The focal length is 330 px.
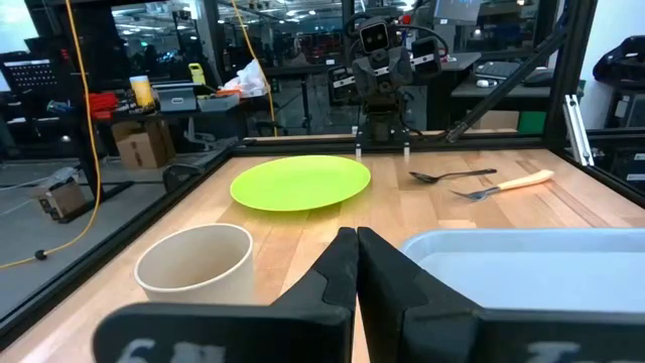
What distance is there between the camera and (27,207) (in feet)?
8.051

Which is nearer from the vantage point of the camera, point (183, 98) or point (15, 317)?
point (15, 317)

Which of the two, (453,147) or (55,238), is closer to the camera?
(453,147)

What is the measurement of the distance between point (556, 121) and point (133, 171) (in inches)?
128.66

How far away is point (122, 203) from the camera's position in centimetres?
240.4

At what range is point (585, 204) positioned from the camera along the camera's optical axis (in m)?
0.473

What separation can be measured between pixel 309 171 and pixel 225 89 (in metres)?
1.765

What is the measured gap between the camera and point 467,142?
731mm

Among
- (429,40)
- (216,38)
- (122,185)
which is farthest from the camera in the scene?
(216,38)

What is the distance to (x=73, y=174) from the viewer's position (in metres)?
2.304

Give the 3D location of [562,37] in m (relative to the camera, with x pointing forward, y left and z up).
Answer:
(0.619, -0.456, 0.281)

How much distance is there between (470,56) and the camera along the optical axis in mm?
1365

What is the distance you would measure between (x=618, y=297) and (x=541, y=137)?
0.498 meters

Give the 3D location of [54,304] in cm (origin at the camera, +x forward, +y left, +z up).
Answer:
(34.2, 28.6, -12.7)

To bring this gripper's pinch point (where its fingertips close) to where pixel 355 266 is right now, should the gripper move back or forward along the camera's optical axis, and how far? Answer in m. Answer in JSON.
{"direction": "back", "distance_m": 0.035}

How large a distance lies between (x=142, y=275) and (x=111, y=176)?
3.270 m

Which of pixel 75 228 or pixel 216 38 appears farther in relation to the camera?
pixel 216 38

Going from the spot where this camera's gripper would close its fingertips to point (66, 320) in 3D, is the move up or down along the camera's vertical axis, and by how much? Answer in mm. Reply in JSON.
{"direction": "down", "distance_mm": 117}

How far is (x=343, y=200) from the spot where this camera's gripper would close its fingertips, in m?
0.430

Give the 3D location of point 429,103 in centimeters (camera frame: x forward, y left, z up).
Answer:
(115.0, -36.9, 28.6)

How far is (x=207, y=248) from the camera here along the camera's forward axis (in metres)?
0.260

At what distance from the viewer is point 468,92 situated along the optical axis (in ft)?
3.493

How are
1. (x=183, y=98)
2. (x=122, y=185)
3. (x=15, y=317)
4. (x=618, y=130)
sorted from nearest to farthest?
(x=15, y=317) < (x=618, y=130) < (x=183, y=98) < (x=122, y=185)

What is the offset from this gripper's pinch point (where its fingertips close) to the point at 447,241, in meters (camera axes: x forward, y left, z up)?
(0.272, -0.134, -0.048)

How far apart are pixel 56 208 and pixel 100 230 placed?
374 mm

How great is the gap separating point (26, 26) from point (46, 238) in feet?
6.431

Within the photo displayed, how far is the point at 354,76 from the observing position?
1.848ft
